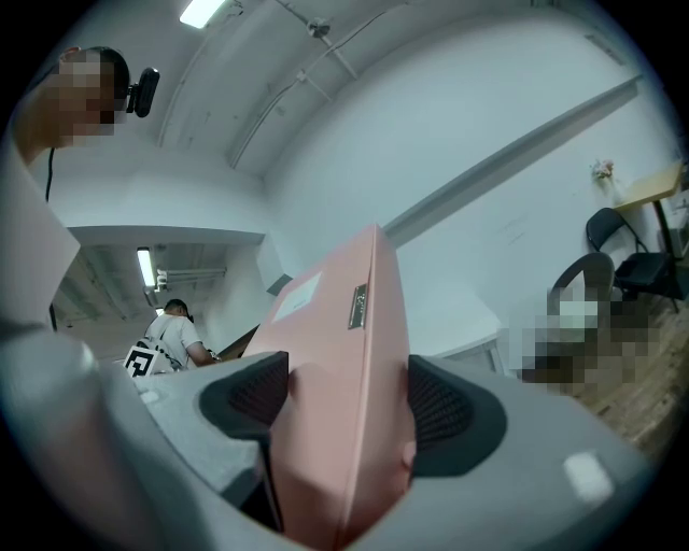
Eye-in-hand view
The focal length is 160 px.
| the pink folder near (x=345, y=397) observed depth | 63 millimeters |
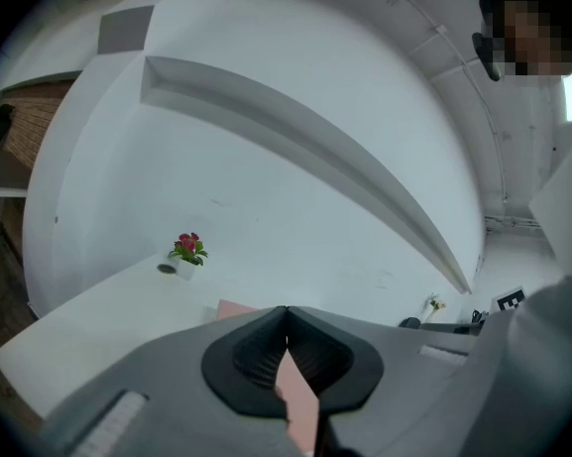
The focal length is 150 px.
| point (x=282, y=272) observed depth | 668 millimeters |
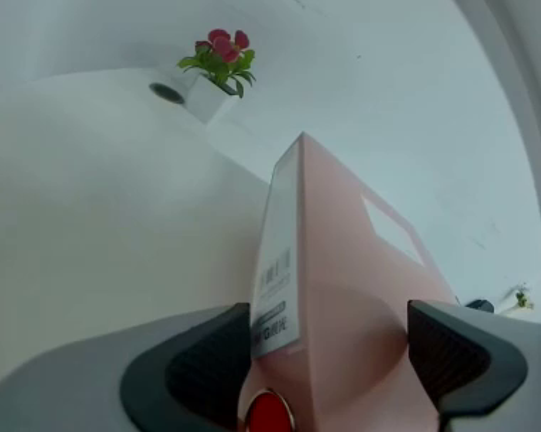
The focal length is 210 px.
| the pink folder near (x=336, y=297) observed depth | 80 millimeters |
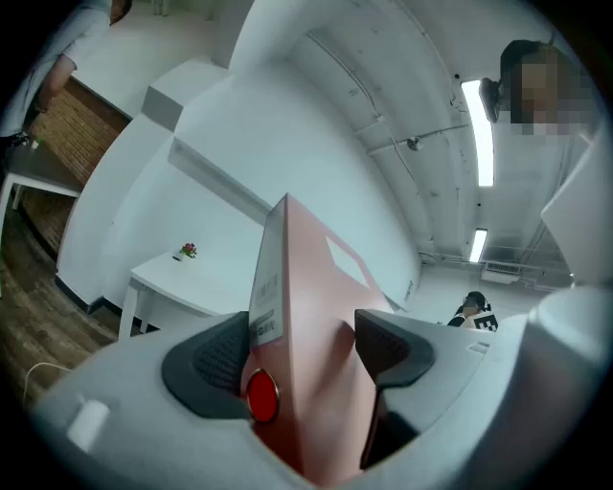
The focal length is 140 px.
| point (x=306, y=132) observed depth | 1349 millimeters |
